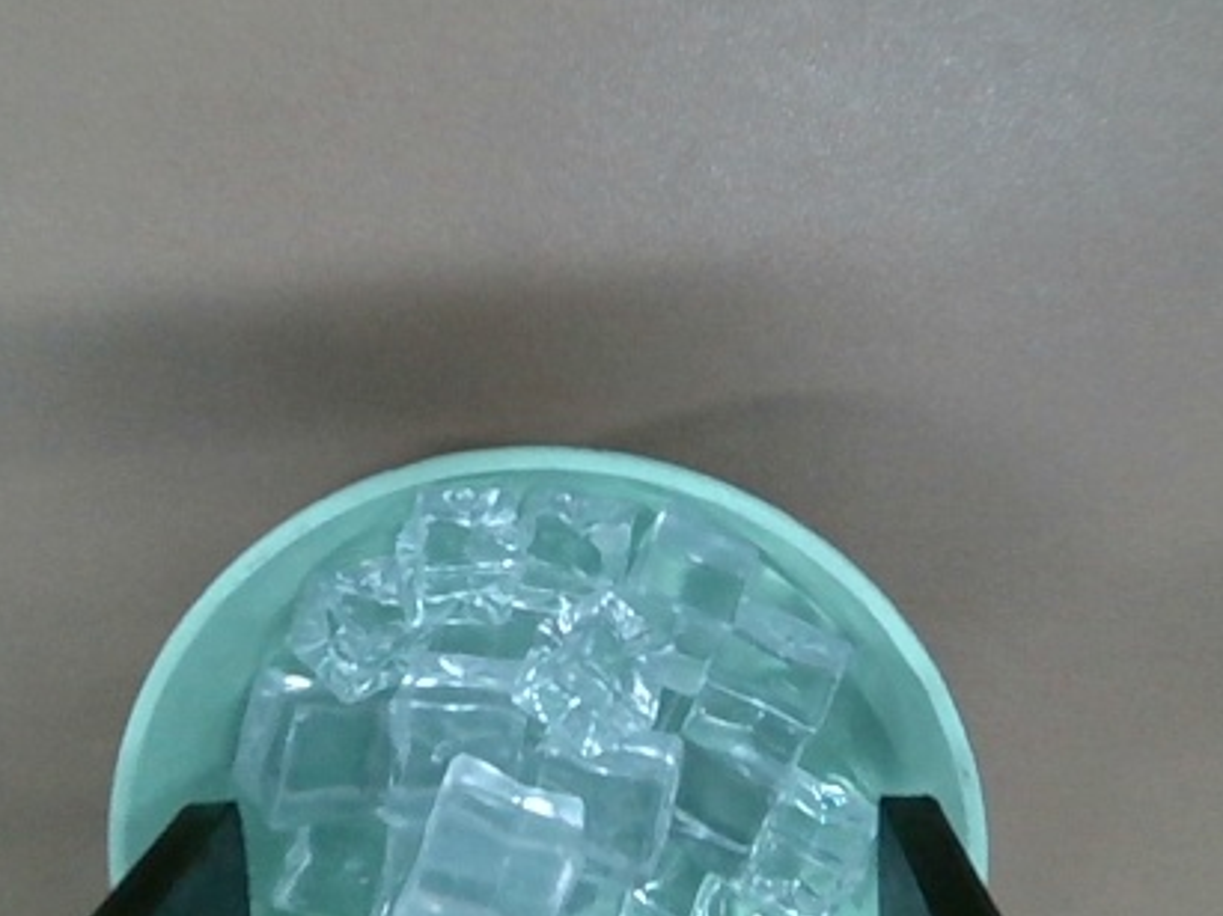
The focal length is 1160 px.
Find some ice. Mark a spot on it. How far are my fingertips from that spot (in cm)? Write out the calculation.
Where the fingertips would meet: at (561, 828), depth ≈ 16.4 cm
Ice: at (501, 849), depth ≈ 20.5 cm
Forward = object depth - fingertip depth = 20.5 - 16.4 = 4.1 cm
Right of the fingertips ≈ -1.4 cm
Down from the fingertips ≈ 1.9 cm
Straight-line distance = sqrt(forward^2 + right^2 + down^2) = sqrt(4.1^2 + (-1.4)^2 + 1.9^2) = 4.7 cm
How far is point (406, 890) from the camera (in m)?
0.205
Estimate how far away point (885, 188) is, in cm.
21.1
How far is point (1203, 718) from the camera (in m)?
0.226
